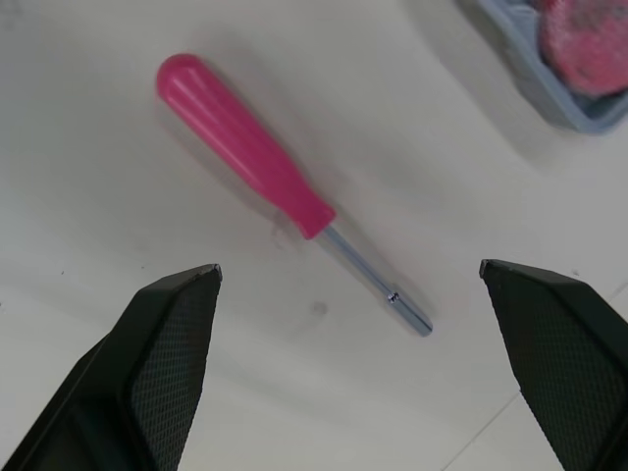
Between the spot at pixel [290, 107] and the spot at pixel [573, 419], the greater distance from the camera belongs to the spot at pixel [290, 107].
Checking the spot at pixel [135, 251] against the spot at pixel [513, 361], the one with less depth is the spot at pixel [513, 361].
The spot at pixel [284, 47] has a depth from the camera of 5.7 in.
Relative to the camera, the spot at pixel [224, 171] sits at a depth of 6.2 in.
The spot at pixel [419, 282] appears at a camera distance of 7.5 in.
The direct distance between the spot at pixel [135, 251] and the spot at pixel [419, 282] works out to 5.1 in.
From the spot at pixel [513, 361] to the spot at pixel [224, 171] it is 4.8 in.
